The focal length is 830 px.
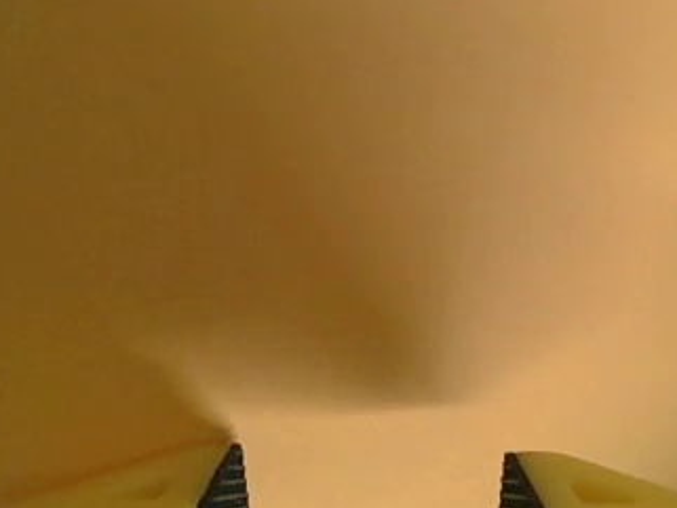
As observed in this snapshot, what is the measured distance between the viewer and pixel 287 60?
0.086 meters

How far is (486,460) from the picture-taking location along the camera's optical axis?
145mm

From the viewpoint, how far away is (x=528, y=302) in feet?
0.463

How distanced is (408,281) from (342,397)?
0.018 m

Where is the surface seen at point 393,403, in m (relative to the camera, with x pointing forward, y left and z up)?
(0.122, -0.008, -0.021)

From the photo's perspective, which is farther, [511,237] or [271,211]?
[511,237]

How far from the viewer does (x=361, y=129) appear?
0.098m

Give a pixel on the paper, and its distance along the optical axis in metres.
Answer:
[340, 95], 0.093 metres

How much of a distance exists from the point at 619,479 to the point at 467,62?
0.177 ft

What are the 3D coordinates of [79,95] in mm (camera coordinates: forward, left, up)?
(74, 23, 14)

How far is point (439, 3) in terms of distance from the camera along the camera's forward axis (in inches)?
3.89

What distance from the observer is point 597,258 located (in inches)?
6.17

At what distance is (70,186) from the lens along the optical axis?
3.04 inches

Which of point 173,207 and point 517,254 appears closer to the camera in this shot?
point 173,207

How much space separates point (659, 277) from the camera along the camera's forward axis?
18.6 cm

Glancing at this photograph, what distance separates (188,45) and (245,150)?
1.4 cm

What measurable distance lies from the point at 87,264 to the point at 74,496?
2.2 centimetres
